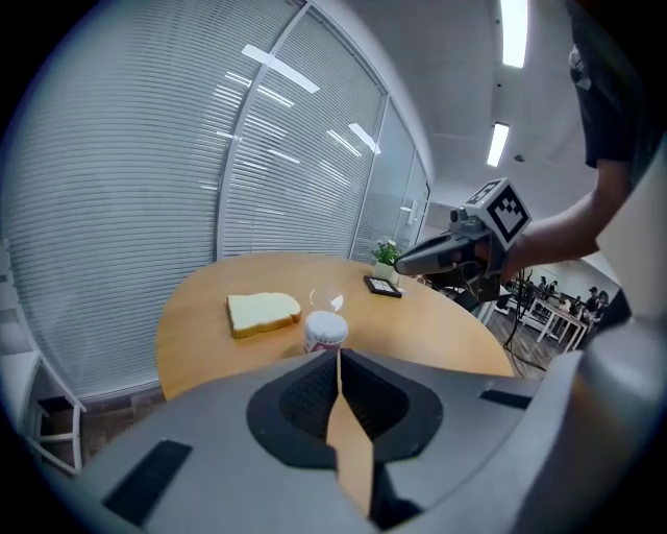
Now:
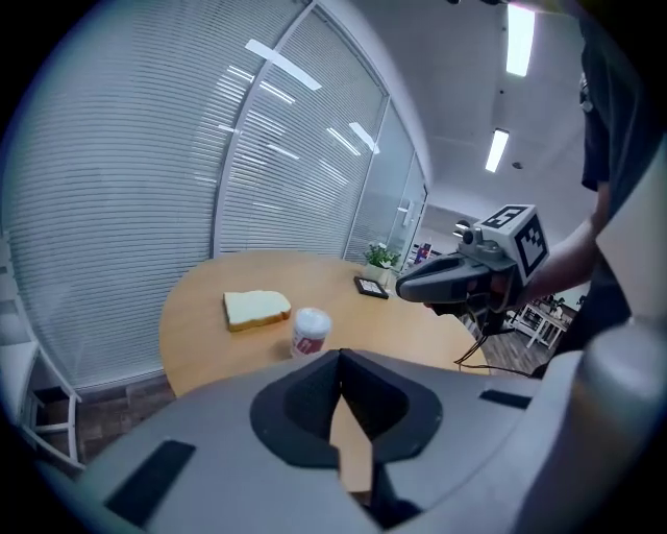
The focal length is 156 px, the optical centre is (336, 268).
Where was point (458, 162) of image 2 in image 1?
[458, 158]
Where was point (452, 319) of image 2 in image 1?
[466, 315]
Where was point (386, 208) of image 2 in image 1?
[389, 207]
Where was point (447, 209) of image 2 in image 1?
[450, 206]
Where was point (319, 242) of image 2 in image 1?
[324, 244]
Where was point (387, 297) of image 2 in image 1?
[400, 296]
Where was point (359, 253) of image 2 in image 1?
[365, 254]
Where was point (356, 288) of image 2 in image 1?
[367, 287]
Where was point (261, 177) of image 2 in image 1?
[262, 183]
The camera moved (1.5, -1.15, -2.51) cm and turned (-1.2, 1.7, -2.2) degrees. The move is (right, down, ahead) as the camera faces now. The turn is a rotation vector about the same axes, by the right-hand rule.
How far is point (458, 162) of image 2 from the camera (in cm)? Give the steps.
Same point in image 1: (458, 158)
Lens distortion: too large to triangulate
Estimated depth ~ 263.0 cm
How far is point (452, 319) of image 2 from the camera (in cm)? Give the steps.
Same point in image 1: (466, 315)
Lens distortion: too large to triangulate
Estimated depth ~ 52.3 cm
